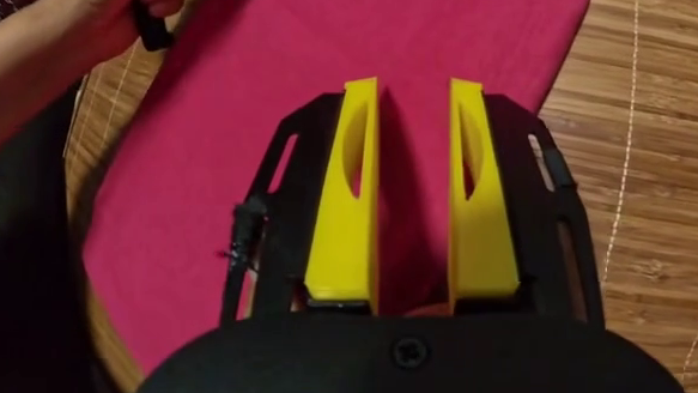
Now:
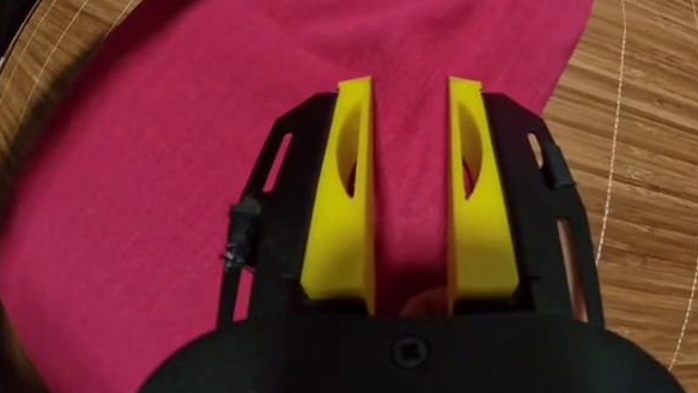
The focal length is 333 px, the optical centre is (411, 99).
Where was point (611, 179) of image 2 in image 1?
[632, 109]
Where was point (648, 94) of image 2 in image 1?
[668, 20]
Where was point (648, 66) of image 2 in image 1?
out of view
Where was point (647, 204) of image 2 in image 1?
[673, 133]
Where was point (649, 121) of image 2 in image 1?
[670, 48]
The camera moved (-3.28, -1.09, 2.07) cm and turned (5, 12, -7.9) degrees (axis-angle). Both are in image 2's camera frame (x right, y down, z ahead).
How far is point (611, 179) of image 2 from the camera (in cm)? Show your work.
In image 1: (632, 109)
Lens distortion: too large to triangulate
Depth ≈ 19.2 cm
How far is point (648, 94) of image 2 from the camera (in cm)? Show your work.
In image 1: (668, 20)
Lens distortion: too large to triangulate
Depth ≈ 21.5 cm
